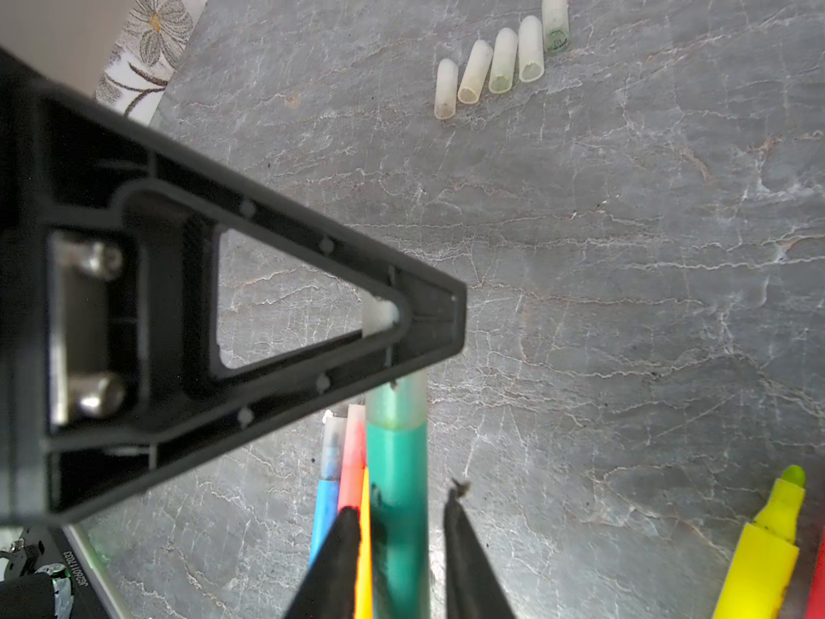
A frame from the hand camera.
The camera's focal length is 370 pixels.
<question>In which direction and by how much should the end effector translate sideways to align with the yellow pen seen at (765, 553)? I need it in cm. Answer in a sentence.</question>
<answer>The TCP must translate sideways to align with the yellow pen seen at (765, 553), by 13.5 cm right.</answer>
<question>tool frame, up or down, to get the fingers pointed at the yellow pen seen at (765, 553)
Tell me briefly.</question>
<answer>It's down.</answer>
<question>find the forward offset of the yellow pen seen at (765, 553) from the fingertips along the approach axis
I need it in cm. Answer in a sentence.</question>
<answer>Moving straight along its axis, the tool tip reaches the level of the yellow pen seen at (765, 553) after 2.1 cm.</answer>
